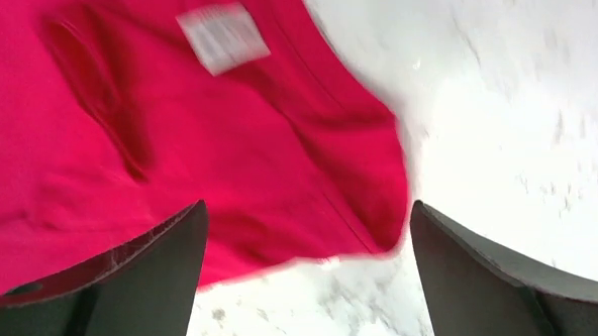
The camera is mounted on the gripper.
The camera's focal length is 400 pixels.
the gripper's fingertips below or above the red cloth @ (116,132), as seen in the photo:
Below.
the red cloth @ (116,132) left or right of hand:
Left.
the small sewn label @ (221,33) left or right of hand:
Left.
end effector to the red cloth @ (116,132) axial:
7.8 cm.
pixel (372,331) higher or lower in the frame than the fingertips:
Lower.
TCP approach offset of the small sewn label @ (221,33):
9.3 cm.
